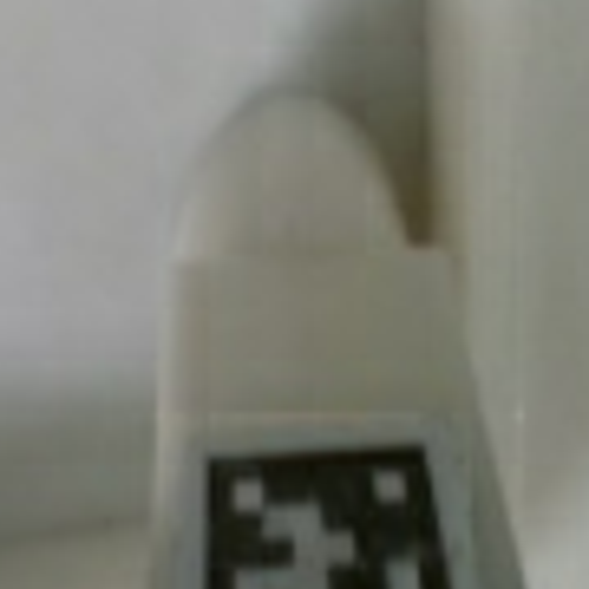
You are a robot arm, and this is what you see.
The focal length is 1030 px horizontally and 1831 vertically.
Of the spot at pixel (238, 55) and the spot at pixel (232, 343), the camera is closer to the spot at pixel (232, 343).
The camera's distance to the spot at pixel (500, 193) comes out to 116 mm.
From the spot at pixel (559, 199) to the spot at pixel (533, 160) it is 4 mm.
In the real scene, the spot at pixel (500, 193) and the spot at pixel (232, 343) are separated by 36 mm, point to point.
